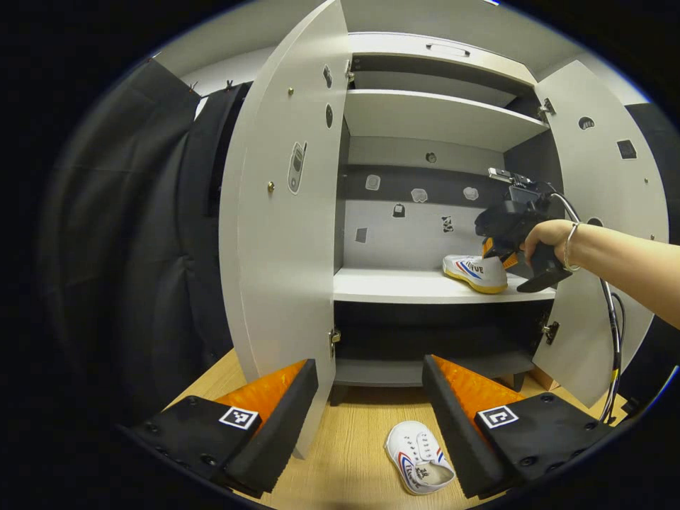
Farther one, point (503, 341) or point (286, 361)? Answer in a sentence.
My answer is point (503, 341).
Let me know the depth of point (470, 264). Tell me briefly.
41.1 cm or so.
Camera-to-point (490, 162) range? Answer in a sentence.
I'd say 56.0 cm.
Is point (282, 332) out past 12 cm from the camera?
Yes
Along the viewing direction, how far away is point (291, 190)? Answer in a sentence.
It's 18.7 cm away.
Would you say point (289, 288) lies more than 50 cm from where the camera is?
No
